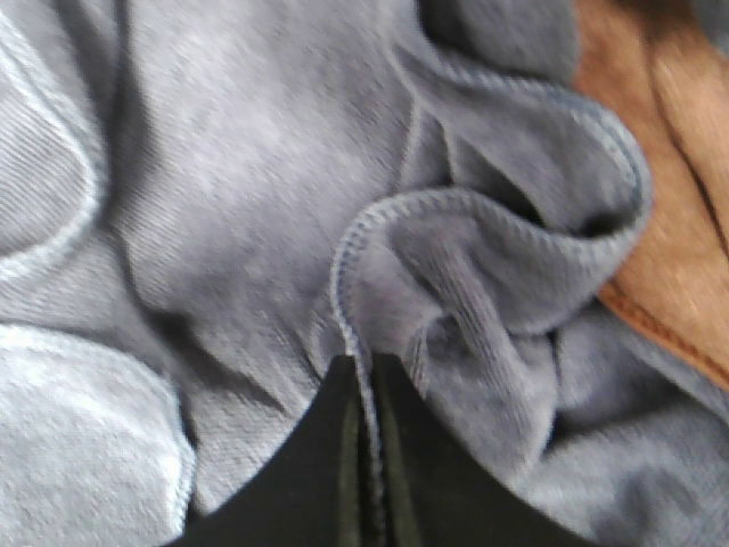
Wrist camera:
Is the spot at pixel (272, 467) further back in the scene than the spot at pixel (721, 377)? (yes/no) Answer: no
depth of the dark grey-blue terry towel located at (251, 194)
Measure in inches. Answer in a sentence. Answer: The dark grey-blue terry towel located at (251, 194) has a depth from the camera of 5.8 in.
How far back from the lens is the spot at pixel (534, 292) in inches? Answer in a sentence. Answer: From where the picture was taken, the spot at pixel (534, 292) is about 5.3 in away.
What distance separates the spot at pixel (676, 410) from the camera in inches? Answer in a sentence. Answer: The range from the camera to the spot at pixel (676, 410) is 5.2 in.
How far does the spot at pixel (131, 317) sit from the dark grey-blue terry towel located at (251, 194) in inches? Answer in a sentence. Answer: The estimated distance from the spot at pixel (131, 317) to the dark grey-blue terry towel located at (251, 194) is 1.7 in.
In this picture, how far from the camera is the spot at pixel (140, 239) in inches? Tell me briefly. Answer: The depth of the spot at pixel (140, 239) is 5.8 in.
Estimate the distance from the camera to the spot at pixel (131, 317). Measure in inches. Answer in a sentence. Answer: In camera coordinates, the spot at pixel (131, 317) has a depth of 5.7 in.
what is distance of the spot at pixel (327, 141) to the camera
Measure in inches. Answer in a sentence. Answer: The z-distance from the camera to the spot at pixel (327, 141) is 5.7 in.
